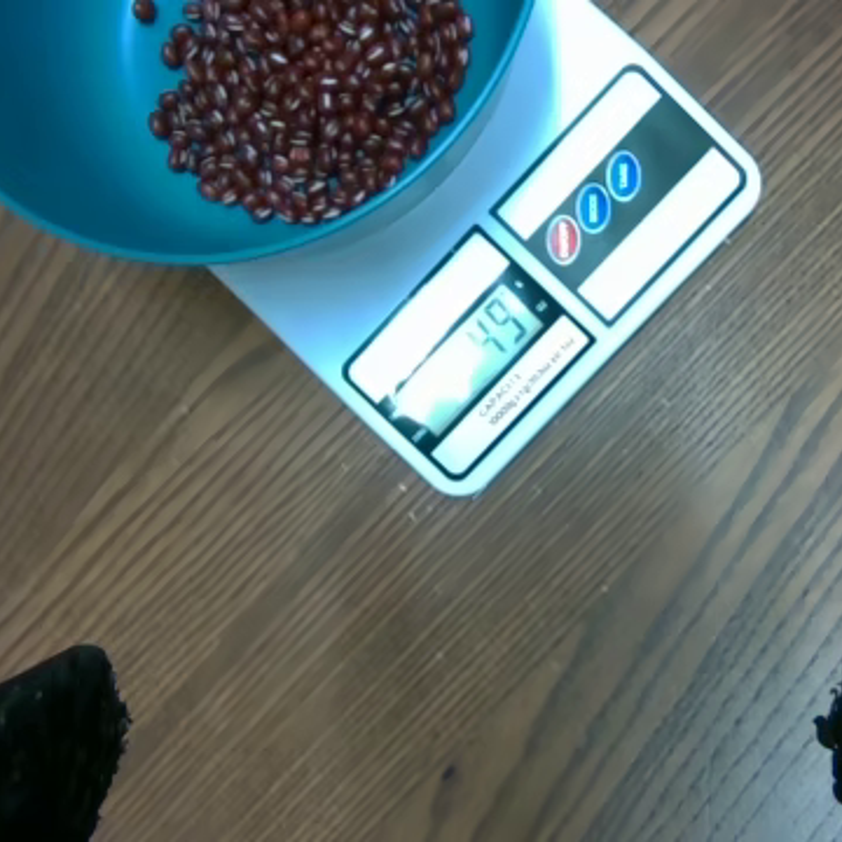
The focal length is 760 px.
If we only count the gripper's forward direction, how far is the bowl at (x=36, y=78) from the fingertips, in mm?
174mm
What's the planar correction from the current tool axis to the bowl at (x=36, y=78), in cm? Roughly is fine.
left by 14cm; up by 7cm
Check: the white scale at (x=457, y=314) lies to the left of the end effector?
yes
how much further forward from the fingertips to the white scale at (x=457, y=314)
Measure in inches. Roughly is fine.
7in
